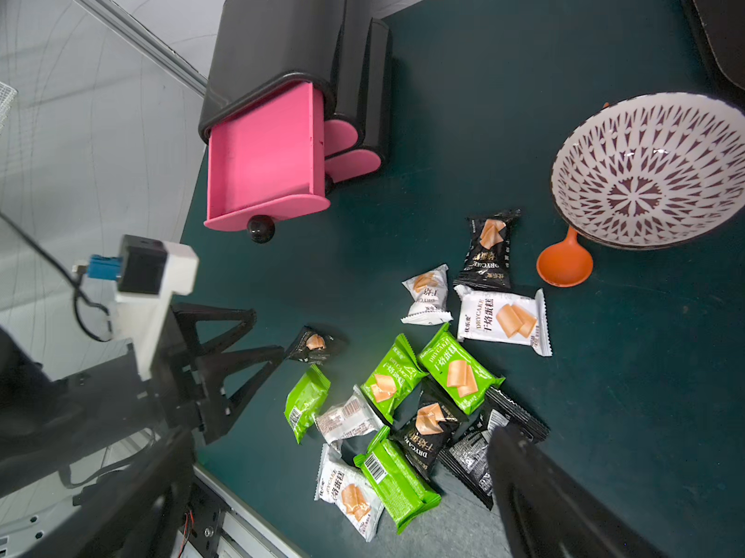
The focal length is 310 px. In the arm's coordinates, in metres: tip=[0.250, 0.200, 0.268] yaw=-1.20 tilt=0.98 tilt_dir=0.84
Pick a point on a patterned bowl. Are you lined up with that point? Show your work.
Patterned bowl: pixel (658, 167)
Going straight down, the gripper lands at: (489, 420)
Offset right in the picture: about 0.162 m
Offset up in the picture: about 0.183 m
Picture right, in the arm's axes = (cos(yaw), sin(yaw)) = (cos(-1.20), sin(-1.20)) = (0.362, -0.932)
Picture up, in the arm's axes = (-sin(yaw), cos(yaw)) = (0.932, 0.362)
Move = offset right * picture right + offset up * picture up = 0.162 * (0.362, -0.932) + 0.183 * (0.932, 0.362) = (0.229, -0.085) m
Target = tip + move = (0.250, 0.200) + (0.229, -0.085) = (0.479, 0.115) m
Length of the move = sqrt(0.229^2 + (-0.085)^2) = 0.244 m
Lined up (within 0.02 m)? 0.244 >= 0.02, so no
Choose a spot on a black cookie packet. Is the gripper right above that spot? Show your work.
Black cookie packet: pixel (484, 274)
Going straight down, the gripper lands at: (489, 420)
Offset right in the picture: about 0.020 m
Offset up in the picture: about 0.131 m
Picture right, in the arm's axes = (cos(yaw), sin(yaw)) = (cos(-1.20), sin(-1.20)) = (0.362, -0.932)
Picture up, in the arm's axes = (-sin(yaw), cos(yaw)) = (0.932, 0.362)
Move = offset right * picture right + offset up * picture up = 0.020 * (0.362, -0.932) + 0.131 * (0.932, 0.362) = (0.129, 0.029) m
Target = tip + move = (0.250, 0.200) + (0.129, 0.029) = (0.379, 0.229) m
Length of the move = sqrt(0.129^2 + 0.029^2) = 0.132 m
Lined up (within 0.02 m)? 0.132 >= 0.02, so no
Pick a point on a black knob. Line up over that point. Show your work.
Black knob: pixel (261, 225)
Going straight down, the gripper lands at: (489, 420)
Offset right in the picture: about -0.198 m
Offset up in the picture: about 0.199 m
Picture right, in the arm's axes = (cos(yaw), sin(yaw)) = (cos(-1.20), sin(-1.20)) = (0.362, -0.932)
Picture up, in the arm's axes = (-sin(yaw), cos(yaw)) = (0.932, 0.362)
Move = offset right * picture right + offset up * picture up = -0.198 * (0.362, -0.932) + 0.199 * (0.932, 0.362) = (0.114, 0.257) m
Target = tip + move = (0.250, 0.200) + (0.114, 0.257) = (0.364, 0.457) m
Length of the move = sqrt(0.114^2 + 0.257^2) = 0.281 m
Lined up before the move (within 0.02 m)? 0.281 >= 0.02, so no
